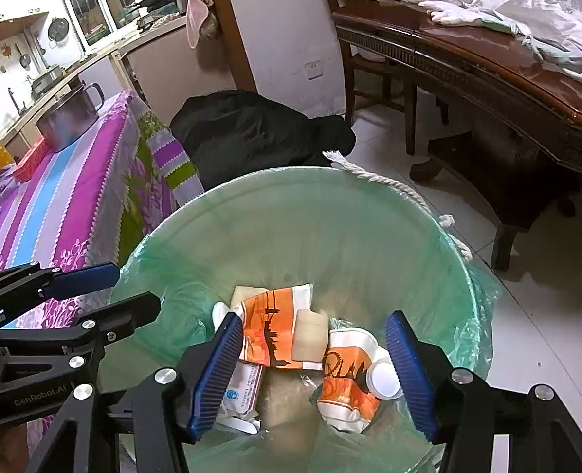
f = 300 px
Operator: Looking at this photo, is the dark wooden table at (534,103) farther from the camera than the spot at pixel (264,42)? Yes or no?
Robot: No.
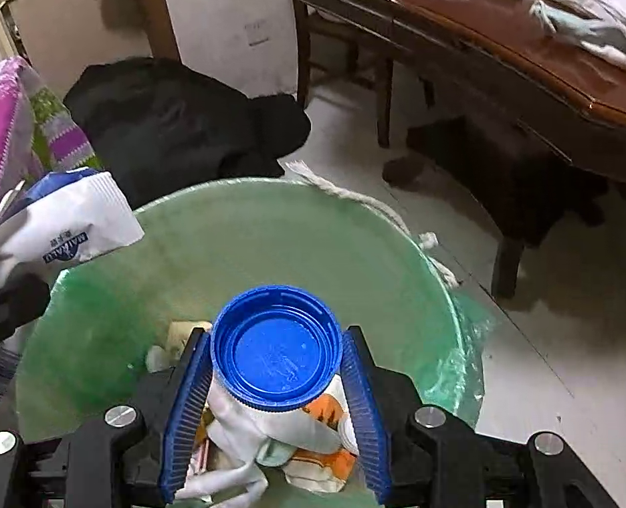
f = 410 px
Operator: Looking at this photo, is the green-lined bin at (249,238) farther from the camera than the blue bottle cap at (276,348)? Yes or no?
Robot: Yes.
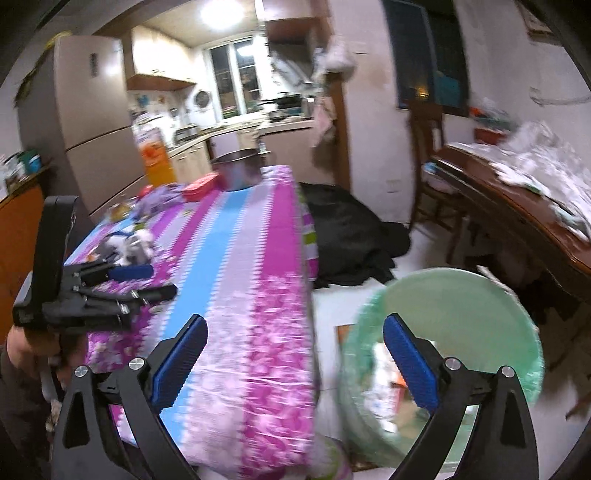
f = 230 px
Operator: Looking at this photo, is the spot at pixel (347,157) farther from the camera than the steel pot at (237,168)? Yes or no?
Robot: Yes.
